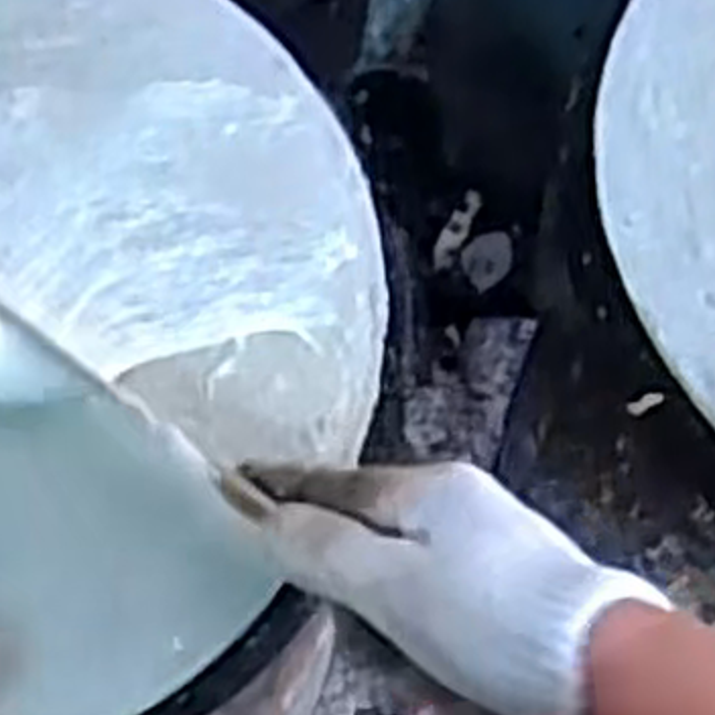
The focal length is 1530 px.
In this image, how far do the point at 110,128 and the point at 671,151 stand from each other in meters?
0.232

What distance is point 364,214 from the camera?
631 mm

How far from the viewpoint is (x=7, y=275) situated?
590 millimetres

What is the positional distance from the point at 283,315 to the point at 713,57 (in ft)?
0.739

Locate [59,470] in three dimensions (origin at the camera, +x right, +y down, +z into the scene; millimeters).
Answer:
(-110, 41, 557)

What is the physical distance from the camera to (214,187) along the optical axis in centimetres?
62.5

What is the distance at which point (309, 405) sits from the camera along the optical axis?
0.586 meters

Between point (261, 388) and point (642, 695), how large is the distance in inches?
8.16

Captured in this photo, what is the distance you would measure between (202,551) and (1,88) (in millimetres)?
221

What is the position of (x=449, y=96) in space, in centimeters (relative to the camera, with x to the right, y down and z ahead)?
(9.2, -26.4, 161.7)

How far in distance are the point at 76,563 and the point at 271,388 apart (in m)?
0.101

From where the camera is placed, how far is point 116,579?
0.547 meters

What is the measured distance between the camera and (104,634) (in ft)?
1.780

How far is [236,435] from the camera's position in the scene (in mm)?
572

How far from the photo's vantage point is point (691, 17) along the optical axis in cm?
69.4

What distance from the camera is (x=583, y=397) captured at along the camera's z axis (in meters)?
0.757

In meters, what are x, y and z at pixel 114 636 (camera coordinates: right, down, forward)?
(-0.088, 0.101, 0.543)
